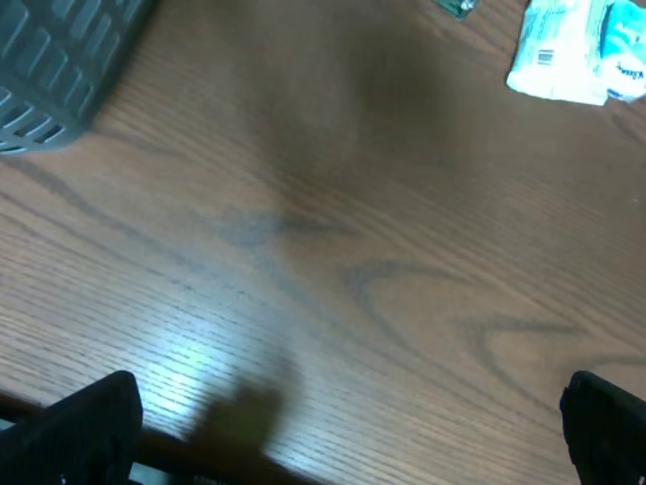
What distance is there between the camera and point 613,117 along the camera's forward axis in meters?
0.382

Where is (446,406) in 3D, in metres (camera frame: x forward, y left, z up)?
(0.346, -0.100, -0.132)

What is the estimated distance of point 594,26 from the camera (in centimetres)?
34.5

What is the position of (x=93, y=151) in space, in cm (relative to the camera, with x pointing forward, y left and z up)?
(31.5, 16.1, 6.4)

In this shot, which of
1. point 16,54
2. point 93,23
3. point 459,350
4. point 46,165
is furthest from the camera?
point 459,350

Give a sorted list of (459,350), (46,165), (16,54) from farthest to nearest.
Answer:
1. (459,350)
2. (46,165)
3. (16,54)

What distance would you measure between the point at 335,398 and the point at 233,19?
0.298m

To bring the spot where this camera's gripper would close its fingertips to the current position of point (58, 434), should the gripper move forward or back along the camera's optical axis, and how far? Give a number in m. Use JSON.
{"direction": "back", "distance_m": 0.023}

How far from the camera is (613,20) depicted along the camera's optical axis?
350 millimetres

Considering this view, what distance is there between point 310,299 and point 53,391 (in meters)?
0.185

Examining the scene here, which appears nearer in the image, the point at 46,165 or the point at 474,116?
the point at 46,165

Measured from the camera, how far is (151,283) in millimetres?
317

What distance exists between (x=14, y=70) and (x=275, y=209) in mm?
175

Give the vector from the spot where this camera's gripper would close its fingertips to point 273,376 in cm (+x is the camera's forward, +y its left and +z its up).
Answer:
(23.1, 4.0, -6.5)

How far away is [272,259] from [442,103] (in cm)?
18.9

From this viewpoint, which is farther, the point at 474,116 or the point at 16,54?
the point at 474,116

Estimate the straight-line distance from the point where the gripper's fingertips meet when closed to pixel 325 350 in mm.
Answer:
243

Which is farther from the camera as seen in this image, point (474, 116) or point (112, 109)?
point (474, 116)

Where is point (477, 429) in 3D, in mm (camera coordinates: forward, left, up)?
(349, -126, -153)

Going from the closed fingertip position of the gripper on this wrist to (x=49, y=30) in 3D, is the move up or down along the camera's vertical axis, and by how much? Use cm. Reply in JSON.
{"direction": "up", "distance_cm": 13.2}

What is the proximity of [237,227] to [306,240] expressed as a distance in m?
0.052

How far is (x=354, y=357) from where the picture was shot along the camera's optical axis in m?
0.336

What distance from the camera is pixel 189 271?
12.64 inches

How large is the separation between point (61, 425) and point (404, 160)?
31.2cm

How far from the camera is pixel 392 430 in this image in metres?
0.338

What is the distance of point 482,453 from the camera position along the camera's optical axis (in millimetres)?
349

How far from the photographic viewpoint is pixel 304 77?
34.0 cm
